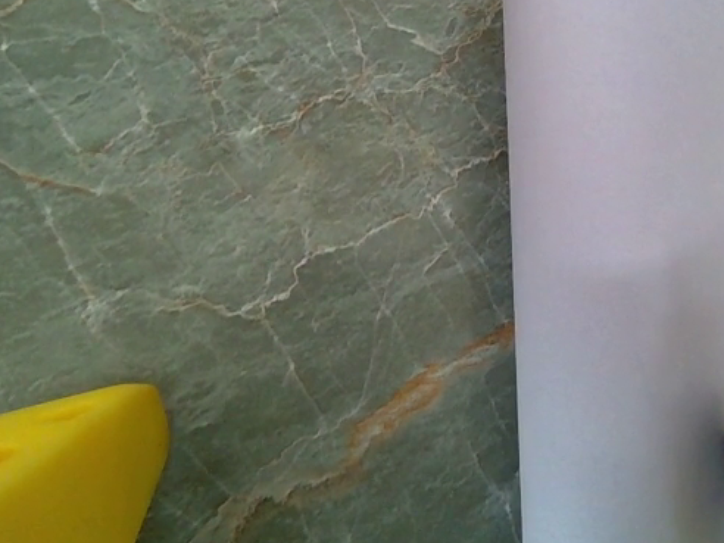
<question>Determine whether the gripper is lined up with the paper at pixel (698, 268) to a tolerance of 2 cm. (yes/no)</question>
<answer>no</answer>
<question>After a 3 cm push forward along its pointing axis, is the end effector still shy of the paper? (yes/no)</question>
<answer>no</answer>
